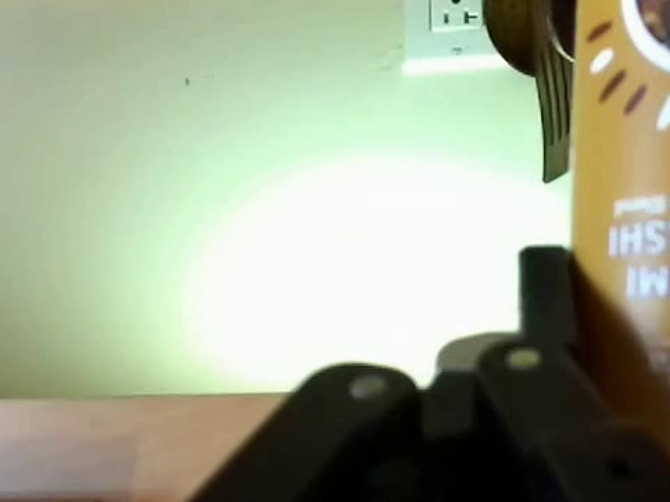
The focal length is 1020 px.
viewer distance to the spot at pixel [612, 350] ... 14.2 centimetres.
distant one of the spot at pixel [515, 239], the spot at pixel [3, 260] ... The spot at pixel [3, 260].
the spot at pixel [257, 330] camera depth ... 62.4 centimetres.
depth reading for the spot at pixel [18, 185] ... 69.0 centimetres.
